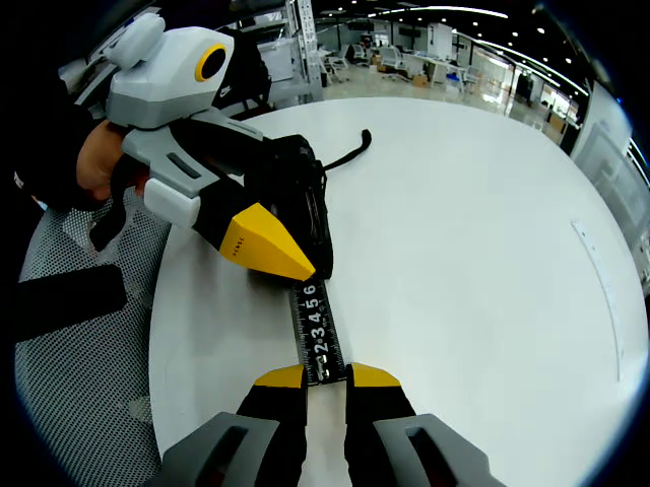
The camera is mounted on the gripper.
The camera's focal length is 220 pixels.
**Order the point at 479,205 and the case seen at 303,204 by distance to the camera: which is closest?**
The case seen at 303,204.

**Order the point at 484,195 and the point at 491,380 by distance to the camera: which is closest?**
The point at 491,380.

**Order the point at 423,231 and the point at 305,339 by distance to the camera: which is closest?**
The point at 305,339.

**Order the point at 385,249 and the point at 331,94 by distance to the camera: which is closest?**
The point at 385,249.

**Taking depth into account, what's the distance between the point at 479,205 and the case seen at 303,204? No need to be exact. Don't use digits.**
Nineteen centimetres.

**What distance separates the point at 491,380 from the point at 484,195? No need to be exact. Don't use digits.**
Twenty centimetres.

